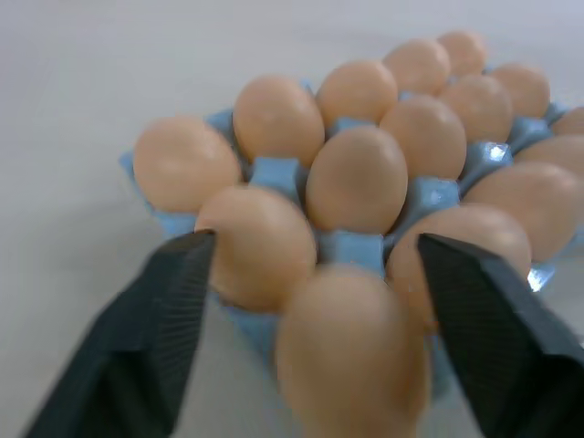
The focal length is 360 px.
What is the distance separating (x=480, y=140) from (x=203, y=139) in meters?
0.12

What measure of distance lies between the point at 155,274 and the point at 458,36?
0.733ft

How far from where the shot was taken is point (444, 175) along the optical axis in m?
0.14

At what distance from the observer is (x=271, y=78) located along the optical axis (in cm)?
15.1

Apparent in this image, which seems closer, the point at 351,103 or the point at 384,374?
the point at 384,374

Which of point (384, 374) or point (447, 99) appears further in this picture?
point (447, 99)

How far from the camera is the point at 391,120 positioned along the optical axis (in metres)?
0.14

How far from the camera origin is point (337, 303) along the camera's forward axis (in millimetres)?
87

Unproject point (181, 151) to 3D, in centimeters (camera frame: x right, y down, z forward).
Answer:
(-3.8, -2.4, 12.4)

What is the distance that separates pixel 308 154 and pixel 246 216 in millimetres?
50

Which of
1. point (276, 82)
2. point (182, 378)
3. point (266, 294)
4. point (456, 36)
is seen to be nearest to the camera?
point (182, 378)

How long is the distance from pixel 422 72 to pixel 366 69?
36 millimetres

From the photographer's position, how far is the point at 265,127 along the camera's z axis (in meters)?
0.14

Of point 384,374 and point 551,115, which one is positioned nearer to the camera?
point 384,374

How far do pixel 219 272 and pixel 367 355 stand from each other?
49 mm

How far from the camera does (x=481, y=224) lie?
0.11m

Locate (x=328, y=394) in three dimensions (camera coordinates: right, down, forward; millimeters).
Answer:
(8, 38, 79)

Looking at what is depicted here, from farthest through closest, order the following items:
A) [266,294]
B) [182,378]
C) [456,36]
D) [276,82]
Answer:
1. [456,36]
2. [276,82]
3. [266,294]
4. [182,378]

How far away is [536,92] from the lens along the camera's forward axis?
7.33 inches

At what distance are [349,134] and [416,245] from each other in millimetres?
50

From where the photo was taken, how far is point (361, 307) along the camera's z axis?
8.6cm

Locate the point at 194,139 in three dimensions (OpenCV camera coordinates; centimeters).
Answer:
(-3.5, -2.9, 12.8)

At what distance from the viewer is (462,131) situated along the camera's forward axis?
0.14 meters
